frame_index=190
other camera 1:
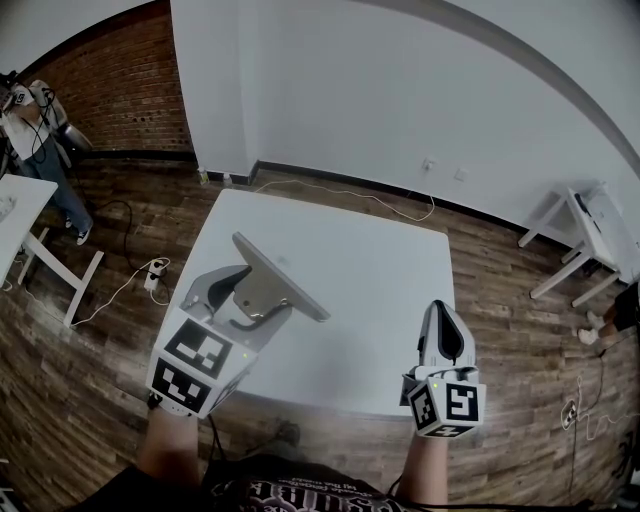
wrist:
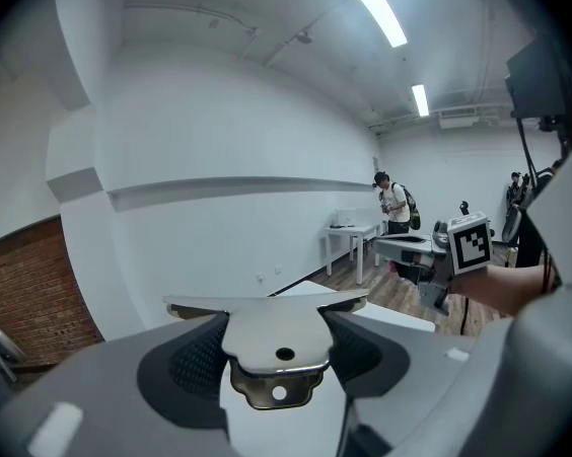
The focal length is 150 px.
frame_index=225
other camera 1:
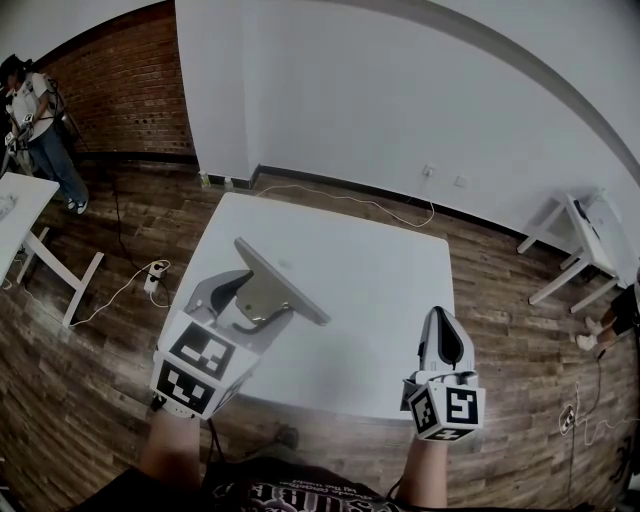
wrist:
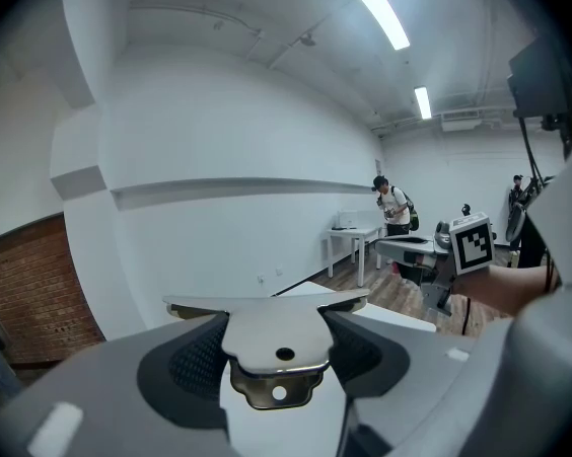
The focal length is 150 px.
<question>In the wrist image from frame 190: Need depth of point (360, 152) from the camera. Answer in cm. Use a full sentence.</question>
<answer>The distance from the camera to point (360, 152) is 297.6 centimeters.</answer>
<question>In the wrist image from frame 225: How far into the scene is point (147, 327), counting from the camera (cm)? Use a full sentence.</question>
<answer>Looking through the camera, point (147, 327) is about 89.6 centimeters away.</answer>
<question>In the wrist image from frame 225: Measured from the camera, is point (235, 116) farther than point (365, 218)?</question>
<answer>No</answer>
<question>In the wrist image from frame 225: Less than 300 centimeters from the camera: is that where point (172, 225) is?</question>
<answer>Yes</answer>
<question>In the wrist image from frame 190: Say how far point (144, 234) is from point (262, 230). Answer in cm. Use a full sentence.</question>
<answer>The 3D distance between point (144, 234) and point (262, 230) comes to 114.2 centimeters.</answer>
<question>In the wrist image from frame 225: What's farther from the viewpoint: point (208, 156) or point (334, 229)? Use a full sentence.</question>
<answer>Seen from the camera, of point (208, 156) and point (334, 229) the further one is point (334, 229).</answer>
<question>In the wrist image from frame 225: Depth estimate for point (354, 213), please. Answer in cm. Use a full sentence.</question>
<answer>Measured from the camera, point (354, 213) is 207.6 centimeters away.</answer>
